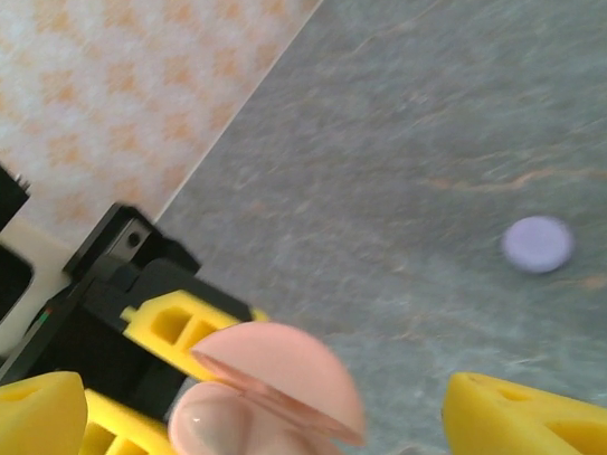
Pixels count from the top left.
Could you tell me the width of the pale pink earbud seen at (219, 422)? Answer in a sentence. The physical width of the pale pink earbud seen at (219, 422) comes out to 1.4 centimetres.
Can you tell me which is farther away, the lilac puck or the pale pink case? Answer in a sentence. Of the lilac puck and the pale pink case, the one with the larger depth is the lilac puck.
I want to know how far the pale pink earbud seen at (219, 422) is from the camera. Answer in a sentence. From where the picture was taken, the pale pink earbud seen at (219, 422) is about 10.6 centimetres away.
